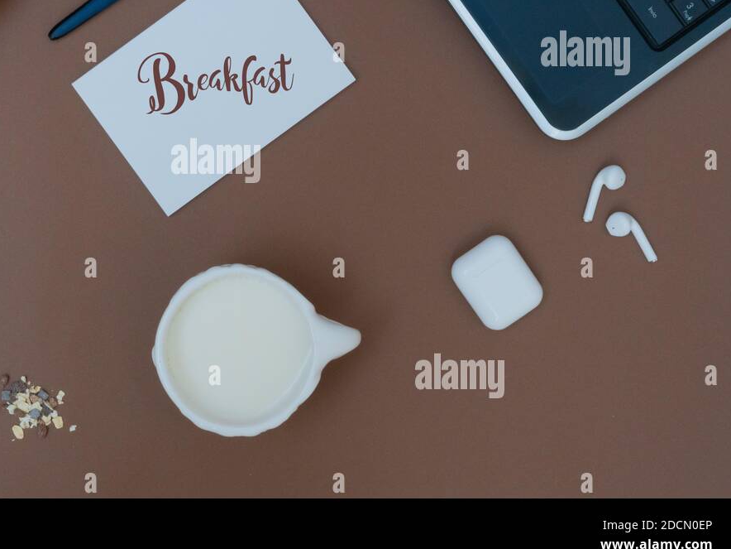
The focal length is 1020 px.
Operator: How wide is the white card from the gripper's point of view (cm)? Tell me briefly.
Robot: Approximately 12.2 cm.
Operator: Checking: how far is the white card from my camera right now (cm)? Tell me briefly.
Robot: Somewhere near 66.6 cm.
